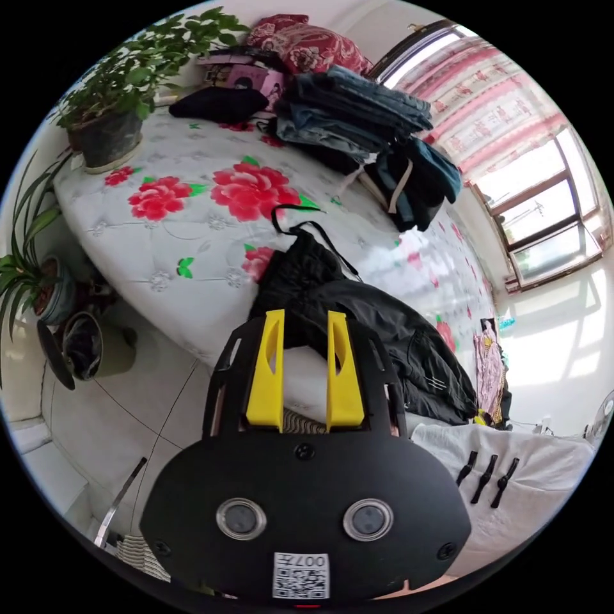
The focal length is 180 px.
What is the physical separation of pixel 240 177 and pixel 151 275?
1.175 ft

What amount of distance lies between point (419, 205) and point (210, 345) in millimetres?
889

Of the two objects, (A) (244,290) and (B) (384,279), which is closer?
(A) (244,290)

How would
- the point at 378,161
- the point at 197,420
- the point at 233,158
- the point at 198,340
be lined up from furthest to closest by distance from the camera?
the point at 197,420 > the point at 378,161 > the point at 233,158 > the point at 198,340

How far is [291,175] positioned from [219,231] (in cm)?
33.9

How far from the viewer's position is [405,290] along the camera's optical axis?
2.026 ft

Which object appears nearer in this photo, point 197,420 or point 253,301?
point 253,301

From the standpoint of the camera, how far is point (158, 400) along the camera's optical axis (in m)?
0.863

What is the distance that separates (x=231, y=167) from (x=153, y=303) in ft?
1.432

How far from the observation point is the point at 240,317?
32.0 cm

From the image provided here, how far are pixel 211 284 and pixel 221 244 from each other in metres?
0.096

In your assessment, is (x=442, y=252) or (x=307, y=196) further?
(x=442, y=252)

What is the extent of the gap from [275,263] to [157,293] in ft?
0.804

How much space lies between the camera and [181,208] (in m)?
0.312

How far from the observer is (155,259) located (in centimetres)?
26.4

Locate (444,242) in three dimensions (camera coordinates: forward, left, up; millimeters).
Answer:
(1108, -1071, 539)

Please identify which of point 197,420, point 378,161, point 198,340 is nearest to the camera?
point 198,340

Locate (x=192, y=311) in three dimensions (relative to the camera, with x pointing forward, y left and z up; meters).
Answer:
(0.284, 0.207, 0.001)

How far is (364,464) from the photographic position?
0.043 meters

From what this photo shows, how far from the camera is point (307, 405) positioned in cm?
35.0

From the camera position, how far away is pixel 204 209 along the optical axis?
33.8cm

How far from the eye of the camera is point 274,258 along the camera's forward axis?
37.3 centimetres

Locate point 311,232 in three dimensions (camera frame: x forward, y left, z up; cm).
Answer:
(46.4, -1.0, 21.6)
